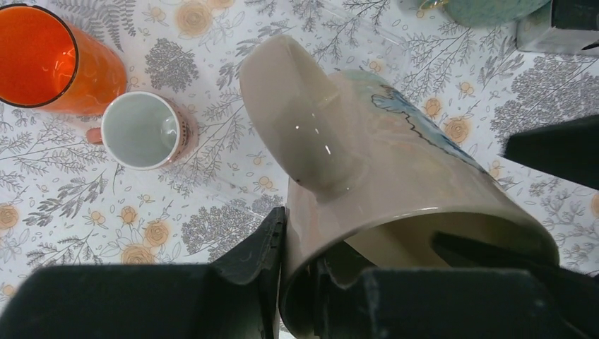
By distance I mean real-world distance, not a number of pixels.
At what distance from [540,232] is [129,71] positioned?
15.51 inches

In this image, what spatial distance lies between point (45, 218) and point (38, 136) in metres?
0.096

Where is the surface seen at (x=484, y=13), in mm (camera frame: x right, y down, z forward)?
(184, -160, 301)

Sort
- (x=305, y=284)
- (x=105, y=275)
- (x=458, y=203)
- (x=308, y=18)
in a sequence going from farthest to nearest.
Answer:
(x=308, y=18) → (x=305, y=284) → (x=458, y=203) → (x=105, y=275)

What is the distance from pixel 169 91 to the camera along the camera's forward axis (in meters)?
0.347

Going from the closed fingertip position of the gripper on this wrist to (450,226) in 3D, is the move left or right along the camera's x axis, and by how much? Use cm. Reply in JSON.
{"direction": "right", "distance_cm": 6.8}

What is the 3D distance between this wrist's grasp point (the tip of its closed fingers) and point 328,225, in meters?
0.063

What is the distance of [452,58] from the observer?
13.68 inches

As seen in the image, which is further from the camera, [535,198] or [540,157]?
[535,198]

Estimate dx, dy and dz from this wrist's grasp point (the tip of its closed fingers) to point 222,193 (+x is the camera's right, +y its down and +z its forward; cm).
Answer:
(-9.0, 0.6, 20.6)

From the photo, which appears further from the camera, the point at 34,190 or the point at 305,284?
the point at 34,190

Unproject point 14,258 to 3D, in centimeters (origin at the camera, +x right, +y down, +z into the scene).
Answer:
(-34.0, 10.1, 35.8)

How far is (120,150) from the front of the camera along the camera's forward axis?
27.1 centimetres

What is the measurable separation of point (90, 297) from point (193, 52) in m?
0.362

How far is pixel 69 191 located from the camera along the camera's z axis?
353 mm

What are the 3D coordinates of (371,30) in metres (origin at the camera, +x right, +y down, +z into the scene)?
(0.080, -0.162, 0.345)

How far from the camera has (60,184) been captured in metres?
0.353

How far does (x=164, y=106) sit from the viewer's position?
1.004 feet

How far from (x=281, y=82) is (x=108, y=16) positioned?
37.1 centimetres

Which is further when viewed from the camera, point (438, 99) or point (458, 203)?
point (438, 99)

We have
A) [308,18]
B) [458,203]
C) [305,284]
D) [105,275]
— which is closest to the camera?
[105,275]

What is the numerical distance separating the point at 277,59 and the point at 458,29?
0.348 m

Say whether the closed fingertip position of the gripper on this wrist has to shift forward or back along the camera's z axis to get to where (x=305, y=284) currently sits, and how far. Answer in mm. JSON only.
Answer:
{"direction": "back", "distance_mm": 40}

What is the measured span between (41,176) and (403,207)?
0.429 m

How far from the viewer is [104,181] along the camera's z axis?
353 millimetres

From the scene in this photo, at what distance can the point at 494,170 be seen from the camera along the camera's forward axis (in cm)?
35.6

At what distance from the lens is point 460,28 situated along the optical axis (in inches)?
13.61
